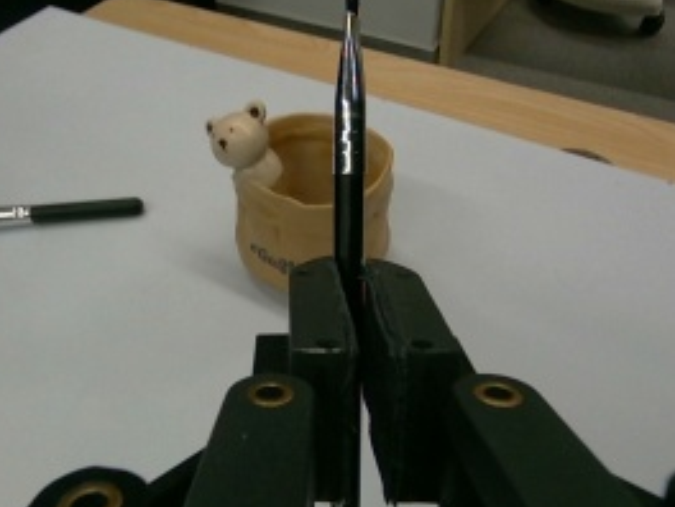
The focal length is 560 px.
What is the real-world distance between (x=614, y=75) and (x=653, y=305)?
1.498m

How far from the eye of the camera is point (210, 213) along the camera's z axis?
0.357m

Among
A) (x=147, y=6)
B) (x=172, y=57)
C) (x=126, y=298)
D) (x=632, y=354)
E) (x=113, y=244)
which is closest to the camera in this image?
(x=632, y=354)

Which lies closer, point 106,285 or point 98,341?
point 98,341

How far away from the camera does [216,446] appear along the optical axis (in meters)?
0.059

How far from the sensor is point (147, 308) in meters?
0.306

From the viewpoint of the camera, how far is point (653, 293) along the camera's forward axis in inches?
11.96

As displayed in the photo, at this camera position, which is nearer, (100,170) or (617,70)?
(100,170)

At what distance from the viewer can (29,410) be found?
0.866ft

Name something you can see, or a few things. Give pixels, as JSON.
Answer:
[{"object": "cup", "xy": [315, 206]}]

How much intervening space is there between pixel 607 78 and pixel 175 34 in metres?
1.372

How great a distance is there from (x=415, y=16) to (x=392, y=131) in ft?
4.052

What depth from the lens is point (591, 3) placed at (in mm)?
1680

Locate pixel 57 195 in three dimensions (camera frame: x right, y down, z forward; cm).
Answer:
(-19.5, -4.0, 37.4)

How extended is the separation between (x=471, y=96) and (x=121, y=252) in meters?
0.304

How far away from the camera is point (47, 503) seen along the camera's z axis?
0.172 ft

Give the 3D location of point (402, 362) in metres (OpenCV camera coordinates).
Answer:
(0.008, 0.014, 0.074)

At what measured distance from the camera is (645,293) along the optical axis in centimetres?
30.4
